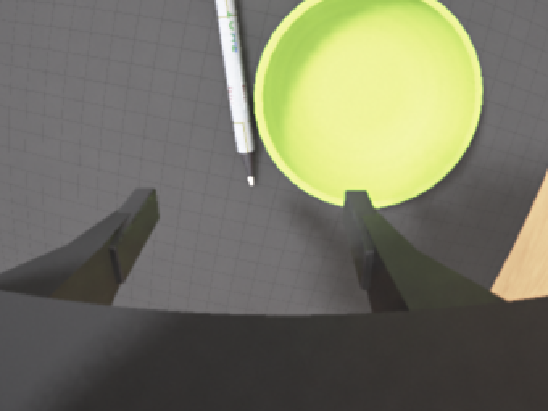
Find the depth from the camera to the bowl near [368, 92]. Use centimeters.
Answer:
19.0
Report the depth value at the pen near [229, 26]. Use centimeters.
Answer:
17.3
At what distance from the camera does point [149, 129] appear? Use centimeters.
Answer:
20.4
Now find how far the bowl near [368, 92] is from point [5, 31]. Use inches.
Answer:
7.7
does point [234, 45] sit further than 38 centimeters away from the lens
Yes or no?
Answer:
No
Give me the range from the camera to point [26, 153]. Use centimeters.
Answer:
21.1
